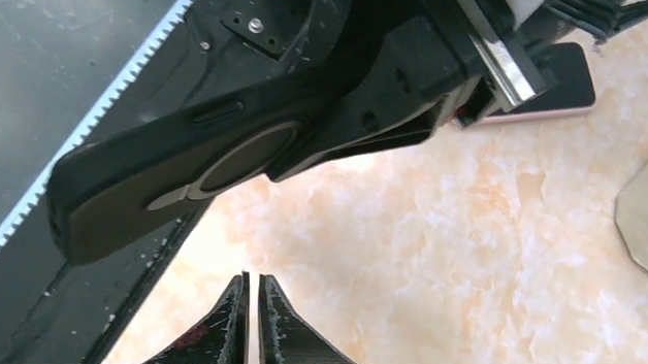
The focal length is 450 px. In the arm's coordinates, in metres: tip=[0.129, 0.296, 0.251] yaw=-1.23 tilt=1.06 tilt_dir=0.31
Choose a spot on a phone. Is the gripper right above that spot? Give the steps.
Phone: pixel (568, 99)
Where the gripper would land: (240, 303)
Error right in the picture: about 0.314 m
Error up in the picture: about 0.197 m
Picture right, in the arm's axes = (cos(yaw), sin(yaw)) = (cos(-1.23), sin(-1.23)) = (0.334, -0.942)
Picture up, in the arm's axes = (-sin(yaw), cos(yaw)) = (0.942, 0.334)
Move = error right * picture right + error up * picture up = 0.314 * (0.334, -0.942) + 0.197 * (0.942, 0.334) = (0.290, -0.230) m
Goal = tip + move = (0.129, 0.296) + (0.290, -0.230) = (0.419, 0.066) m
Length of the move = sqrt(0.290^2 + (-0.230)^2) = 0.370 m
Lined up (within 0.02 m)? 0.370 >= 0.02, so no
